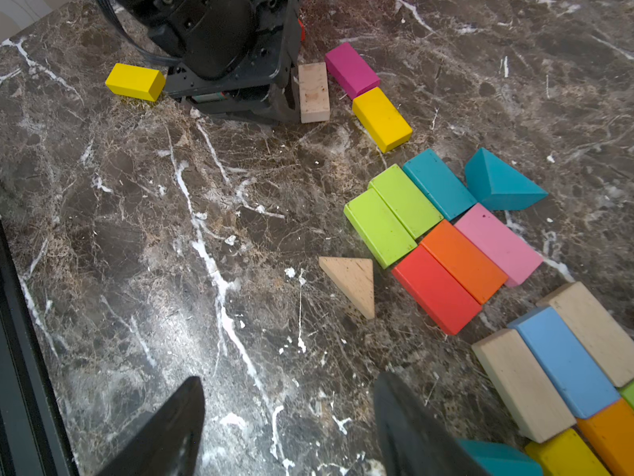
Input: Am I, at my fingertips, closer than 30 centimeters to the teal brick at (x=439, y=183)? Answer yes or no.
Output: Yes.
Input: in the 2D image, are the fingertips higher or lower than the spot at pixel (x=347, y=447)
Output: Higher.
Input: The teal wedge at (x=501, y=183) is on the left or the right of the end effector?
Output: right
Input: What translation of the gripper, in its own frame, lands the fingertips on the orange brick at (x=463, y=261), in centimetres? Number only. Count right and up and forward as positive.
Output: (13.2, -2.1, 11.5)
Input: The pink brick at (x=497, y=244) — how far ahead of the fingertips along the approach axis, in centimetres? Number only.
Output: 12.2
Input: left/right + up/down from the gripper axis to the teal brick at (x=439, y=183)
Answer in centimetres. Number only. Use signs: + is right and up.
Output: (12.5, 2.3)
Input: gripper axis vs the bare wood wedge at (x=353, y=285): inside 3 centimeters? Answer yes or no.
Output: No.
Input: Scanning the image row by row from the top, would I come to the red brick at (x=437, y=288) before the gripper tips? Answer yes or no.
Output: Yes.
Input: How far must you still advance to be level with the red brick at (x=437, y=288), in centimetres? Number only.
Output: 10.3
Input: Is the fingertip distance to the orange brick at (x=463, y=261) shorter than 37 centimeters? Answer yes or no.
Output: Yes.
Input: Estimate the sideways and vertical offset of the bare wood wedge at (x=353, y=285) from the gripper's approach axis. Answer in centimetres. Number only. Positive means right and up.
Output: (4.4, -3.0)
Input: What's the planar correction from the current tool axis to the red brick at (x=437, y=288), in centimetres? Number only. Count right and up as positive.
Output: (11.0, -3.6)
